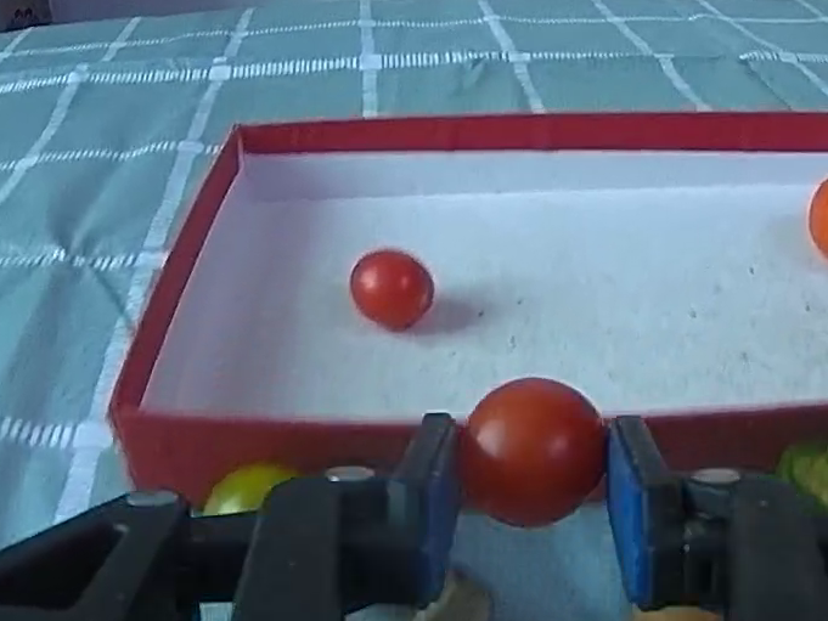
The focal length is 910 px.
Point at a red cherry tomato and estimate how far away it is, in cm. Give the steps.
Position in the image: (390, 282)
Opposite edges: (361, 258), (420, 317)
Apparent size = sqrt((420 - 361)^2 + (317 - 258)^2) = 83 px
True size ≈ 2.7 cm
Depth = focal length * true size / apparent size = 910 * 2.7 / 83 = 29.6 cm
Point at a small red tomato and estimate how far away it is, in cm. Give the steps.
Position in the image: (533, 441)
Opposite edges: (522, 526), (543, 379)
Apparent size = sqrt((543 - 522)^2 + (526 - 379)^2) = 148 px
True size ≈ 2.4 cm
Depth = focal length * true size / apparent size = 910 * 2.4 / 148 = 14.8 cm
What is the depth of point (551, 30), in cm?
61.2
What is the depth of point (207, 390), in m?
0.258
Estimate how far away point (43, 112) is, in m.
0.453
